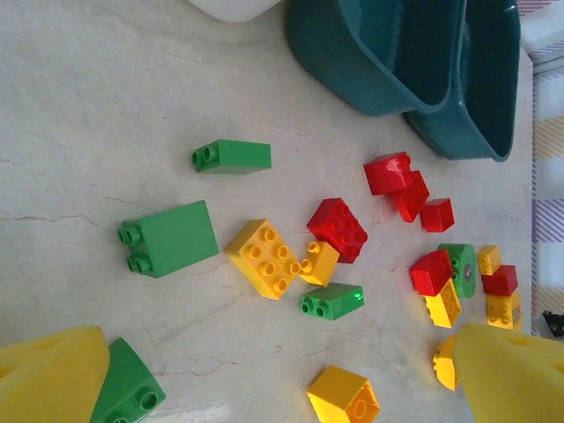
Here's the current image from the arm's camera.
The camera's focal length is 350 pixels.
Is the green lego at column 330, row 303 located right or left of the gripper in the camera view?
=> right
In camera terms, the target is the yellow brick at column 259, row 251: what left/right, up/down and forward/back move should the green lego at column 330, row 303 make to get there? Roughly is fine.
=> 0.05 m left, 0.04 m up, 0.03 m back
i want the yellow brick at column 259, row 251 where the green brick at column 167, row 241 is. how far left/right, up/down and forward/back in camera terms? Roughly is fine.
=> 0.04 m left, 0.01 m up, 0.05 m back
